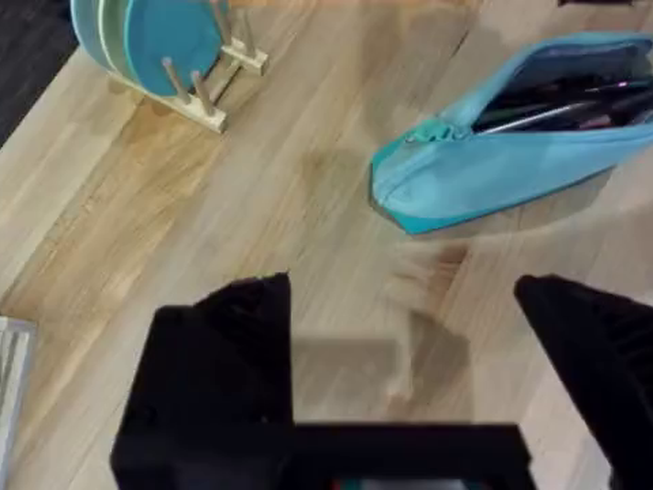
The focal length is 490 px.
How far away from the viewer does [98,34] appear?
0.357 metres

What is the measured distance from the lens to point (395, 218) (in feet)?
1.335

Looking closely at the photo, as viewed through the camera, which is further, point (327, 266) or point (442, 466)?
point (327, 266)

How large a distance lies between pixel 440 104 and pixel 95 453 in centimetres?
40.8

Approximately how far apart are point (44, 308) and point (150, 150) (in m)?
0.162

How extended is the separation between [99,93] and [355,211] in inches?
10.29

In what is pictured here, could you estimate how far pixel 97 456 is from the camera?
370mm

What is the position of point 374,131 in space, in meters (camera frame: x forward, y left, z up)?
(0.442, -0.042, 0.100)

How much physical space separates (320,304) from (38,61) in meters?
1.489

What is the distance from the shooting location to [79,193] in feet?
1.388

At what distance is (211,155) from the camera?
434mm

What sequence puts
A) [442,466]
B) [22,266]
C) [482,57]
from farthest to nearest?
[482,57] → [22,266] → [442,466]

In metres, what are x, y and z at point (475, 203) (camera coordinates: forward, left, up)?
(0.383, -0.112, 0.031)

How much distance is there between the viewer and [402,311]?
1.324 ft

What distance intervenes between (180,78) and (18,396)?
28.5 centimetres

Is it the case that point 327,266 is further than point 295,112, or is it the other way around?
point 295,112

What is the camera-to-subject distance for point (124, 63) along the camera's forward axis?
36.6 centimetres

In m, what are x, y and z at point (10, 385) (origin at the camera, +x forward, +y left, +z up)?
(0.374, 0.250, -0.111)

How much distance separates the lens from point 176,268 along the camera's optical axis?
40.9cm

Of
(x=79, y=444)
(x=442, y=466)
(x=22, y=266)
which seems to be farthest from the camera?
(x=22, y=266)

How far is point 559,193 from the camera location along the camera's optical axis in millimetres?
431

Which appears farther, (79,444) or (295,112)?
(295,112)

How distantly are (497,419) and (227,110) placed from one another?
13.41 inches
